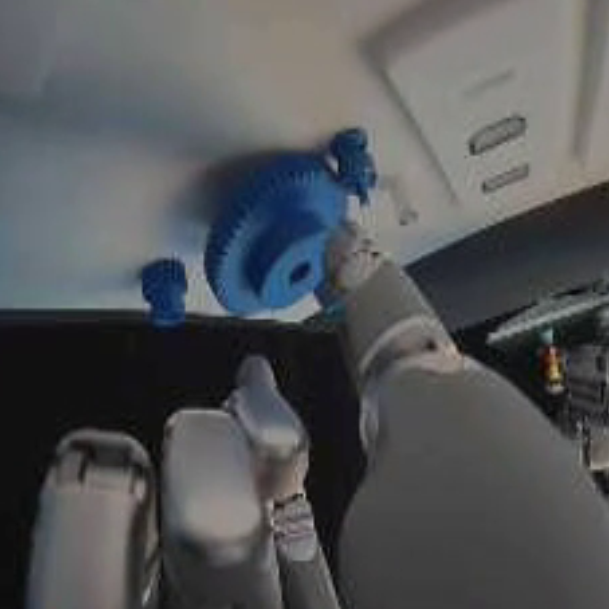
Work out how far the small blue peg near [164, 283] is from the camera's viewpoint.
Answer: Roughly 160 millimeters.
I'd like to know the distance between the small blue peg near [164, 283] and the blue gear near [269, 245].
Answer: Roughly 59 millimeters.
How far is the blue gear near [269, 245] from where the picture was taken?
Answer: Roughly 131 millimeters.
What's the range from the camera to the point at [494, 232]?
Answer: Roughly 234 millimeters.
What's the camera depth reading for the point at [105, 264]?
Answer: Roughly 147 millimeters.
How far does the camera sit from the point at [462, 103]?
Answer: Roughly 108 millimeters.
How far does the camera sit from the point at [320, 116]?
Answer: Roughly 117 millimeters.
